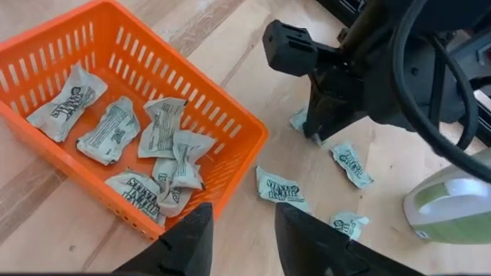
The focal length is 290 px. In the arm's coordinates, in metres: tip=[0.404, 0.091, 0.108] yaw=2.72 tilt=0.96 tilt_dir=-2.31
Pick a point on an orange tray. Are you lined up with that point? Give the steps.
Orange tray: at (16, 72)
Spot straight below the gripper: (161, 269)
Offset right in the image ≈ -0.109 m
Offset up in the image ≈ 0.095 m
Image right, in the arm's axes = (cos(yaw), sin(yaw)) = (cos(2.72), sin(2.72)) = (-0.912, 0.409)
Image up, in the arm's axes = (-sin(yaw), cos(yaw)) = (-0.409, -0.912)
Move = offset right · image right + offset up · image up = -0.109 · (-0.912, 0.409) + 0.095 · (-0.409, -0.912) = (0.061, -0.131) m
Target = tip + move = (0.404, 0.091) + (0.061, -0.131) = (0.465, -0.040) m
Distance to move = √(0.061² + (-0.131)²) = 0.145 m
Lined up (within 0.02 m)? 0.145 ≥ 0.02, so no
